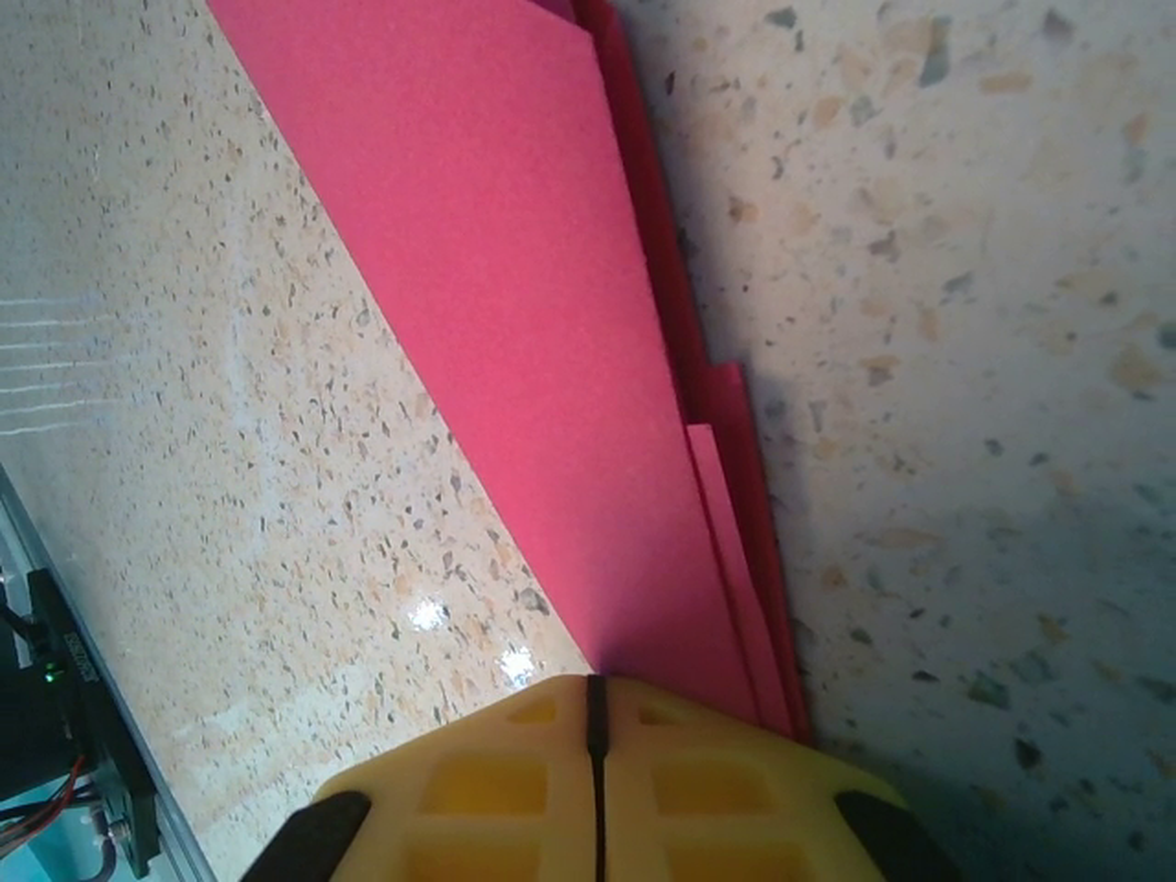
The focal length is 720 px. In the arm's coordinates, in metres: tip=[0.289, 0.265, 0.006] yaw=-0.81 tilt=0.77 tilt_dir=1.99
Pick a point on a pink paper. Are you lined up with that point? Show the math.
Pink paper: at (447, 127)
Going straight down, the gripper lands at: (616, 705)
Offset right in the picture ≈ -0.022 m
Offset up in the picture ≈ 0.073 m
Picture right, in the arm's axes = (cos(yaw), sin(yaw)) = (cos(-0.81), sin(-0.81)) = (0.689, -0.724)
Picture up, in the arm's axes = (-sin(yaw), cos(yaw)) = (0.724, 0.689)
Move = offset right × picture right + offset up × picture up = -0.022 × (0.689, -0.724) + 0.073 × (0.724, 0.689) = (0.038, 0.066) m
Target = tip + move = (0.289, 0.265) + (0.038, 0.066) = (0.327, 0.331) m
Distance to move = √(0.038² + 0.066²) = 0.076 m
Lined up (within 0.02 m)? 0.076 ≥ 0.02, so no
